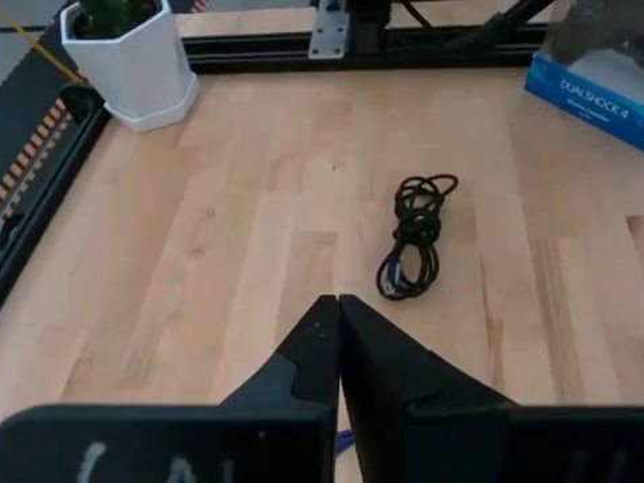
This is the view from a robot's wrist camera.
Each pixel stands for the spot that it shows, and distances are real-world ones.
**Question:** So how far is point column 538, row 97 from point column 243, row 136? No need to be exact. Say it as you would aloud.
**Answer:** thirty-seven centimetres

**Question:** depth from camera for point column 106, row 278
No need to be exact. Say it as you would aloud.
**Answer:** forty-five centimetres

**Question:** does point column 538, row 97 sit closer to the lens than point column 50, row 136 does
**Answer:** yes

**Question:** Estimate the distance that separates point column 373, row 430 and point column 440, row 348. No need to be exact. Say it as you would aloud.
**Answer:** thirty-two centimetres

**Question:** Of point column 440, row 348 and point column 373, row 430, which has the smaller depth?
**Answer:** point column 373, row 430

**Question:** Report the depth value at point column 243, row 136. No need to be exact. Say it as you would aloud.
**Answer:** fifty-six centimetres

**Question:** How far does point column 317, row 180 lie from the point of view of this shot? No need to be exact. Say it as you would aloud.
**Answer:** fifty centimetres

